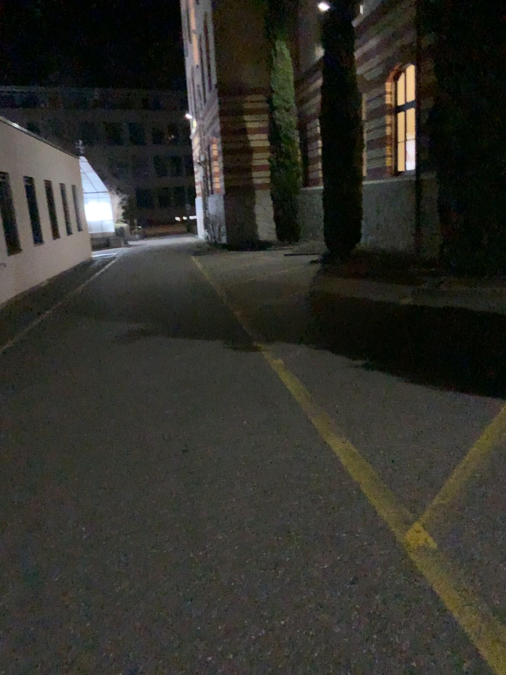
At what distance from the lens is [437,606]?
6.78 feet

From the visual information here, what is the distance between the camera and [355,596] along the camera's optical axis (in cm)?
219

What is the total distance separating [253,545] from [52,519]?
112cm

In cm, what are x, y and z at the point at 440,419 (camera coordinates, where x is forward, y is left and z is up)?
(378, -127, -60)

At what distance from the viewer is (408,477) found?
3047 mm

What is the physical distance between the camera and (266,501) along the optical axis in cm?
294

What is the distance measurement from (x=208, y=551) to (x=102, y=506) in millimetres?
776

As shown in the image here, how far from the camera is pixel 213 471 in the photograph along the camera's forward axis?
10.9 ft

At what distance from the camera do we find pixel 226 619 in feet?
6.97

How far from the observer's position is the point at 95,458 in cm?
365

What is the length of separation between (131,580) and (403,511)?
132 cm

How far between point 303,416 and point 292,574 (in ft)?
5.81

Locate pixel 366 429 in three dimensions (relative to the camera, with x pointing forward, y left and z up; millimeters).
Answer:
(3727, -761, -662)

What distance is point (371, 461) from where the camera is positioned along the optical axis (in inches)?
129

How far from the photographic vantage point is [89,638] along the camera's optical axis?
2094 mm

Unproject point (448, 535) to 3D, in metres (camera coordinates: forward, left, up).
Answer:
(2.50, -0.87, -0.91)

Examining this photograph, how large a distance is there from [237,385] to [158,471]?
1604 mm
